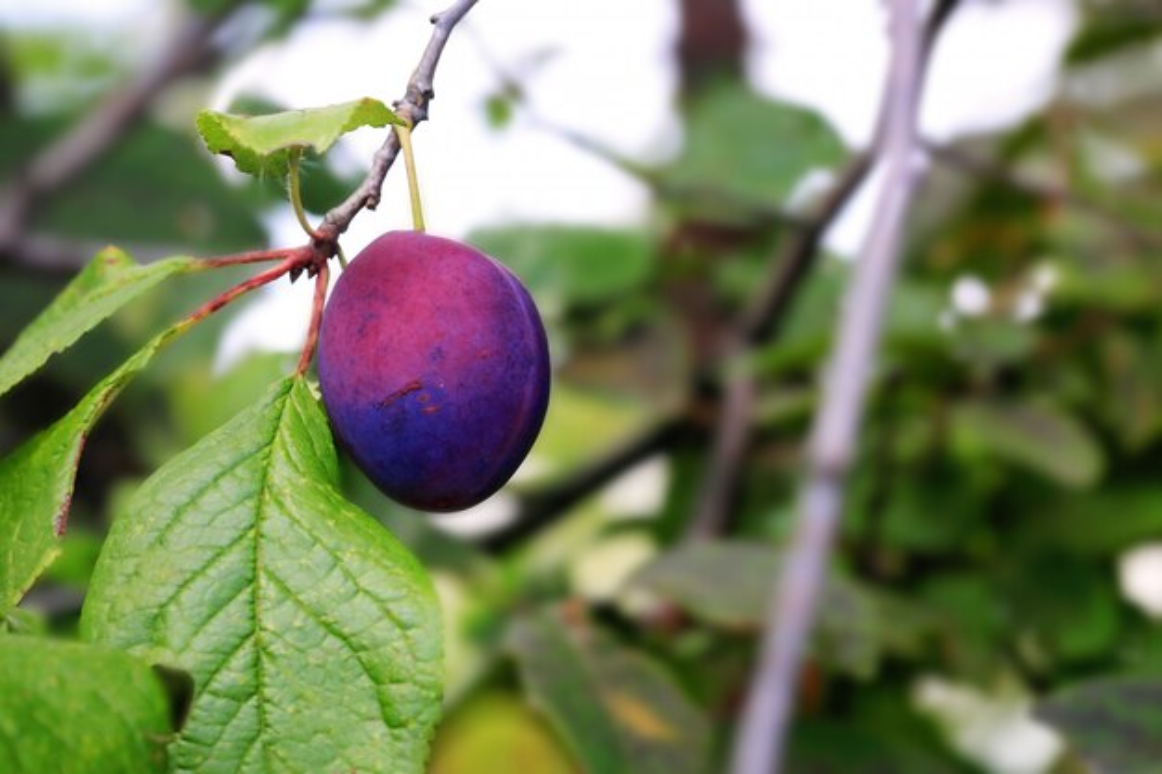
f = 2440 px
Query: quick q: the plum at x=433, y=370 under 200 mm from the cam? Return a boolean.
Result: False
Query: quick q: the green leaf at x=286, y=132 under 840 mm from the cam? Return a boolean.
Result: True
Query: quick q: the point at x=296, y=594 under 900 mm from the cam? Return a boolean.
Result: True
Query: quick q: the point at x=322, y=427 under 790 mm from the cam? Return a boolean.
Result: True
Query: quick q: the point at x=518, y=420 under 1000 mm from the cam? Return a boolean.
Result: True
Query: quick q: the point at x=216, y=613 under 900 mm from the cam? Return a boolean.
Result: True
